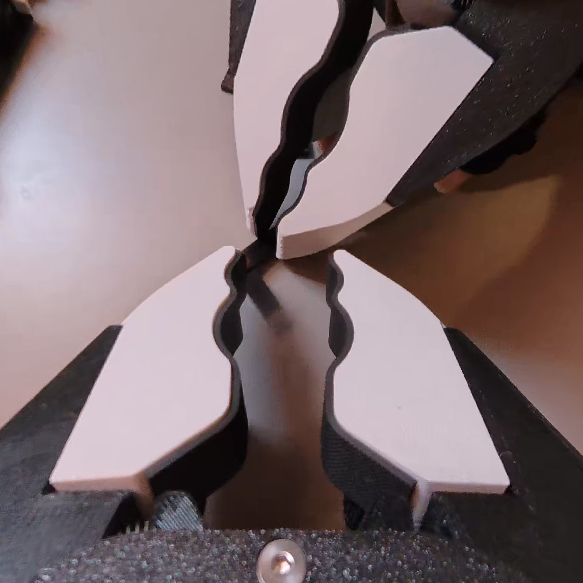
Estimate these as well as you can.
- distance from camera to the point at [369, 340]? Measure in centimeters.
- I'd say 9.0 cm.
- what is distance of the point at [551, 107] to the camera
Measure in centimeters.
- The depth is 19.8 cm.
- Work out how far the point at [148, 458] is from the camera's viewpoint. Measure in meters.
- I'd estimate 0.065 m.
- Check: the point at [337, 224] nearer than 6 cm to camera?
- nope
